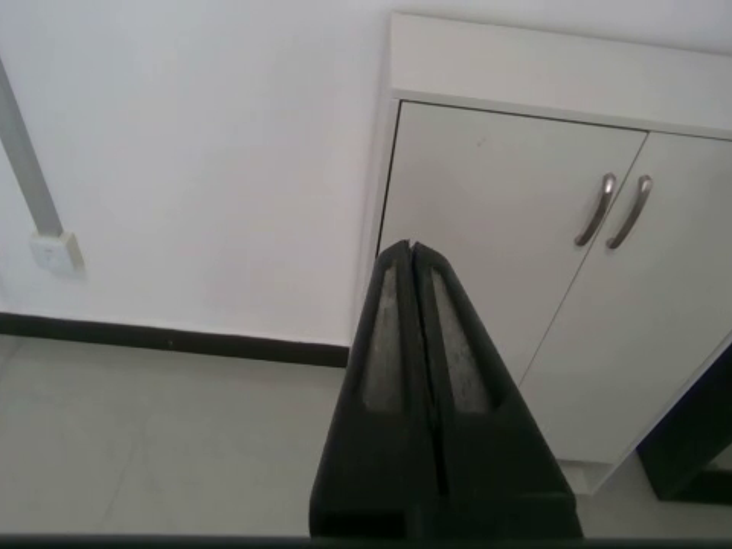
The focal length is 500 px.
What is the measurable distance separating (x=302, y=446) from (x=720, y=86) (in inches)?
34.97

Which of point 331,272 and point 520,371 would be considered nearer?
point 520,371

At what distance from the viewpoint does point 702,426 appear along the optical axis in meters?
0.86

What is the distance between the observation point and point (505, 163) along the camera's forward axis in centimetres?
49.6

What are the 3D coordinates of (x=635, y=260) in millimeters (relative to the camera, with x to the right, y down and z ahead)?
(315, -17, 580)

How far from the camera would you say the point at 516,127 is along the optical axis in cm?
47.0

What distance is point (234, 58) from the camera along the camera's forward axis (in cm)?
70.9

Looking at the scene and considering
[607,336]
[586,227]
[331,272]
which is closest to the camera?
[586,227]

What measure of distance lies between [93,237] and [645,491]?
47.54 inches

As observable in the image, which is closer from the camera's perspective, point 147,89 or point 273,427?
point 147,89

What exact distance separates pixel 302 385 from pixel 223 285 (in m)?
0.28

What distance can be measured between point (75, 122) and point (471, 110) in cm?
64.2

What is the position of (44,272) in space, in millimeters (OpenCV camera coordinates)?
(-635, -4, 989)

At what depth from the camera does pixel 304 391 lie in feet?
3.55

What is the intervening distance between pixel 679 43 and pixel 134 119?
795 mm

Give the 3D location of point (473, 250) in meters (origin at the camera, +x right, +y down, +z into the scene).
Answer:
(0.122, -0.027, 0.570)

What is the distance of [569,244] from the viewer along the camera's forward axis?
56.9 cm

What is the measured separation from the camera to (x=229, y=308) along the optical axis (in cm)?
104.1

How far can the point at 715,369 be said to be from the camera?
2.780 feet

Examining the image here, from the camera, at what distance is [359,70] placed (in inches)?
28.09

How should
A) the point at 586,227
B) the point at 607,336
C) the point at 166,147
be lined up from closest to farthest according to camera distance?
the point at 586,227
the point at 607,336
the point at 166,147

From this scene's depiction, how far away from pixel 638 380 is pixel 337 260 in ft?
1.76

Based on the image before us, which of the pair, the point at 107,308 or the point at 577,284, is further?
the point at 107,308
